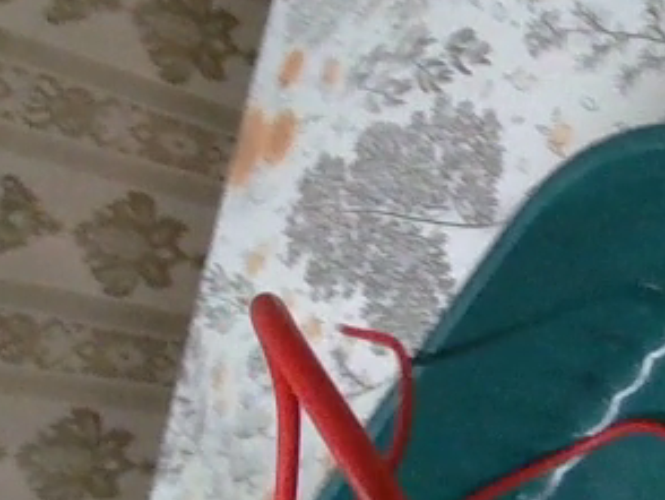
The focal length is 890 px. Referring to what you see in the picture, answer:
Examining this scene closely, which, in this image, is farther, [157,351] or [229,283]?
[157,351]

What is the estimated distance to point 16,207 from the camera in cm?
54.7

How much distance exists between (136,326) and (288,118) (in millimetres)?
195

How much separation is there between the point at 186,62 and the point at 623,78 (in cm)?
36.9

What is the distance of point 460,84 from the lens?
34.9 centimetres

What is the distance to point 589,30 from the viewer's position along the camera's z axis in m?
0.294

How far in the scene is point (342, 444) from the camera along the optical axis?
78 millimetres

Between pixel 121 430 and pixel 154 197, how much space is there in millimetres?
153

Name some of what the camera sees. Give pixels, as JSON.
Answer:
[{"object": "red cable", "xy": [349, 453]}]

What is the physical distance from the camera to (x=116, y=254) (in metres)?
0.578

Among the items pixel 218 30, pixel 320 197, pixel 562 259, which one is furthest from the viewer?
pixel 218 30

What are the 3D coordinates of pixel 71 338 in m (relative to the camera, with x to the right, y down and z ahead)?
(-0.161, 0.055, 0.569)

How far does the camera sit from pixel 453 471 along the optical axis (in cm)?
24.8

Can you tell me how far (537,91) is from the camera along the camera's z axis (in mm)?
309

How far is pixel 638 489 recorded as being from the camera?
0.761 ft

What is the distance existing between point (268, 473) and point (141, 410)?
0.208m

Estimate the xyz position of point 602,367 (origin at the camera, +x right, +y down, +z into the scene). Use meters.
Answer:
(0.074, 0.032, 0.234)

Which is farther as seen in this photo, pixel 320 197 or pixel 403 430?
pixel 320 197
